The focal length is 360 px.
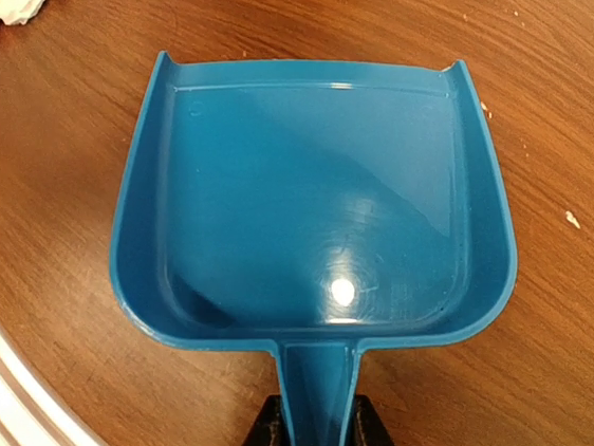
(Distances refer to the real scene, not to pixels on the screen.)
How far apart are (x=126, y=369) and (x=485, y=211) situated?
0.455 ft

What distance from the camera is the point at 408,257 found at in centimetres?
10.9

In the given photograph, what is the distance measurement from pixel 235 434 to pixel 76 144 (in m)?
0.140

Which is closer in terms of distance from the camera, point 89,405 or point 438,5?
point 89,405

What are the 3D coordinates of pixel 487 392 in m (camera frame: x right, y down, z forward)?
(0.069, 0.062, 0.108)

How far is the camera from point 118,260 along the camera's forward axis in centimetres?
8.8

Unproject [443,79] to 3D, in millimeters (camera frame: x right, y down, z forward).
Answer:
(58, -57, 127)

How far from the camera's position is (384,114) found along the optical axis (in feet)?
0.407

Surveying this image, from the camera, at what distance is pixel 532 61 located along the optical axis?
0.135m

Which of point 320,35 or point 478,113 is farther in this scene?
point 320,35

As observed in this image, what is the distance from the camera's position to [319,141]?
0.122 meters

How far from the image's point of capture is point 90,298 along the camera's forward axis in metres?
0.125

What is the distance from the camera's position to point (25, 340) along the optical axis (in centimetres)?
12.3

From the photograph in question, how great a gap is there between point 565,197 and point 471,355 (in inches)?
3.06

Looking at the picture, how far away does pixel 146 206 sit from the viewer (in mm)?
107

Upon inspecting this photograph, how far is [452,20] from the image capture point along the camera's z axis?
0.142 metres

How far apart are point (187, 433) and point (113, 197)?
97 millimetres

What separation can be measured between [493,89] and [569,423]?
0.147 meters

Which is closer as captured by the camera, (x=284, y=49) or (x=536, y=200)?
(x=536, y=200)

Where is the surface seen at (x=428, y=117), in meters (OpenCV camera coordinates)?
(0.048, -0.039, 0.123)

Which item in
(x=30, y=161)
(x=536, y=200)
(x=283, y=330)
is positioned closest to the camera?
(x=283, y=330)

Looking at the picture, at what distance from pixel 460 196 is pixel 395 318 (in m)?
0.047

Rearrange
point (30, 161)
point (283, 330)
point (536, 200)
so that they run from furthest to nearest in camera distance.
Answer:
point (30, 161), point (536, 200), point (283, 330)
